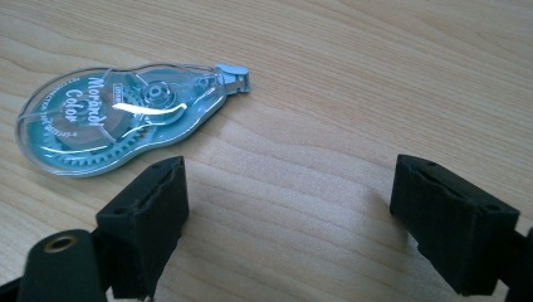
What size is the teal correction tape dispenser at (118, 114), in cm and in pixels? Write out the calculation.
True size: about 9.4 cm
Edges: (18, 140), (247, 82)
Apparent size = sqrt((247 - 18)^2 + (140 - 82)^2) = 236 px
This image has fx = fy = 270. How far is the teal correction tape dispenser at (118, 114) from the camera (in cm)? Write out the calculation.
Distance = focal length * true size / apparent size = 270 * 9.4 / 236 = 10.8 cm
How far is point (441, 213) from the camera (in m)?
0.07
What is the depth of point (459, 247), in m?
0.06
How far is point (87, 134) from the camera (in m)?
0.11
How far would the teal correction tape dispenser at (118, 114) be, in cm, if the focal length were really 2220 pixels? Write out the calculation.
Distance = focal length * true size / apparent size = 2220 * 9.4 / 236 = 88.4 cm
